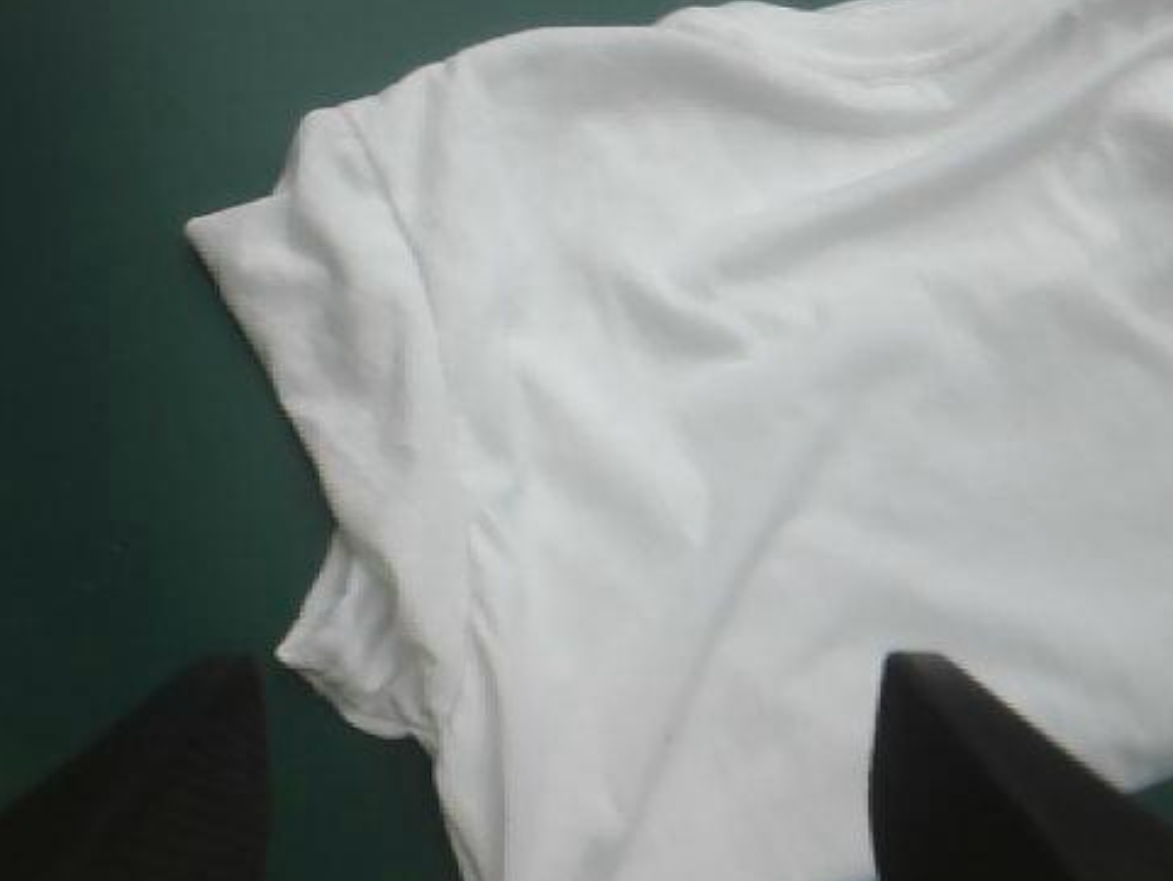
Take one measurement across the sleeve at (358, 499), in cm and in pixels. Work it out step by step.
Actual size ≈ 18.2 cm
Opposite edges: (286, 167), (409, 732)
Size in the image = √((409 − 286)² + (732 − 167)²) = 578 px
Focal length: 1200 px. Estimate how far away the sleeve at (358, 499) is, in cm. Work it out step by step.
Distance = focal length × actual size / size in the image = 1200 × 18.2 / 578 = 37.8 cm
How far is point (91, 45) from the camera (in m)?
0.401
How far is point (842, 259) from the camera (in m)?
0.416
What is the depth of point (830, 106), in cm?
42.2
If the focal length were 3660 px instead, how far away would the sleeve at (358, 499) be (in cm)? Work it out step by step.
Distance = focal length × actual size / size in the image = 3660 × 18.2 / 578 = 115.2 cm
